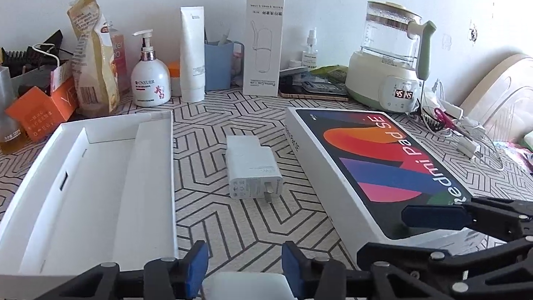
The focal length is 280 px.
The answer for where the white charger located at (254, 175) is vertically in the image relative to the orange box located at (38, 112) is down.
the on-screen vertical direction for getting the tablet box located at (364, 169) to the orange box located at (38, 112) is up
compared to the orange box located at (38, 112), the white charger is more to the right in this shot.
